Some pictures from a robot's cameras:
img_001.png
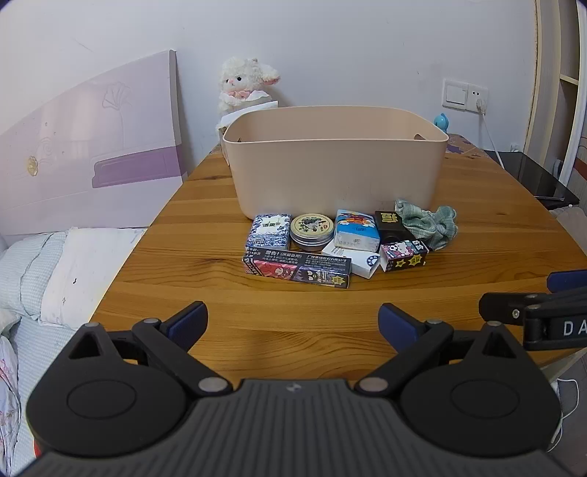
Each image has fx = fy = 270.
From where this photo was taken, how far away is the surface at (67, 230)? 87.2 centimeters
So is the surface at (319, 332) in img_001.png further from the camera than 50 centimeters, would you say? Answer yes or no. no
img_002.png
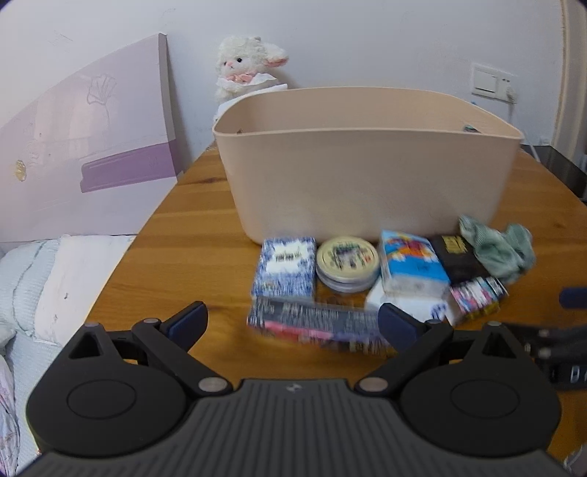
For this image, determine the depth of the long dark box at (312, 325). 17.2 centimeters
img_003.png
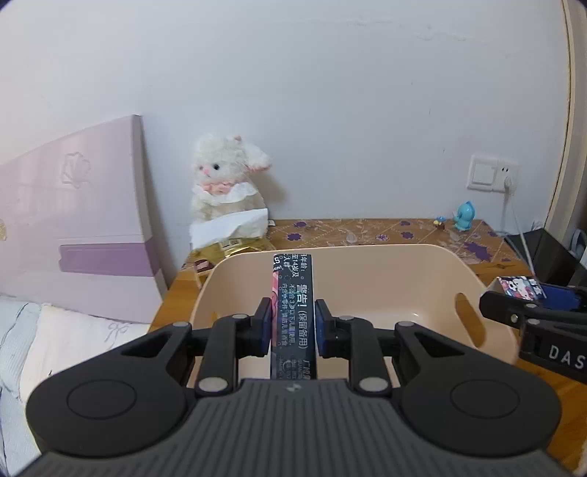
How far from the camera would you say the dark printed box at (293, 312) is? 14.0 centimeters
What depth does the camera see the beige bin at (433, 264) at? 32.6 centimeters
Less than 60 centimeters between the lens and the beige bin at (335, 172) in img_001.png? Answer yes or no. yes
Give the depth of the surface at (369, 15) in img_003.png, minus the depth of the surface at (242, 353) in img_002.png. 21.9 centimeters
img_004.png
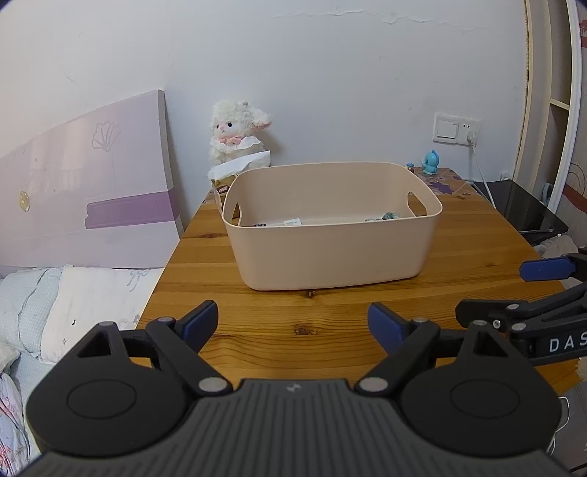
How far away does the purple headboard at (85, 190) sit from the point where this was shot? 70.5 centimeters
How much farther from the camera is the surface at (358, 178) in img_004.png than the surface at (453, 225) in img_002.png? 24.7 centimeters
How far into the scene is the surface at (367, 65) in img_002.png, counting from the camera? 54.4 centimeters
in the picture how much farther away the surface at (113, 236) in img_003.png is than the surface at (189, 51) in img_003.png 12.1 centimeters
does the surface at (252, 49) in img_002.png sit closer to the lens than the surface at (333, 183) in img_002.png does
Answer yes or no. no
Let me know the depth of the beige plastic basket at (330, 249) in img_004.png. 32.5 centimeters
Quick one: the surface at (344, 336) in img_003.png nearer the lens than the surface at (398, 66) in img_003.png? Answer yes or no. yes
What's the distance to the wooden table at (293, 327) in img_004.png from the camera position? 33.5 centimeters
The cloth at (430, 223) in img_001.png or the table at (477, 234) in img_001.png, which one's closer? the cloth
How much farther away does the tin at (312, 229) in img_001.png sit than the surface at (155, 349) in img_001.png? 24.7 centimeters
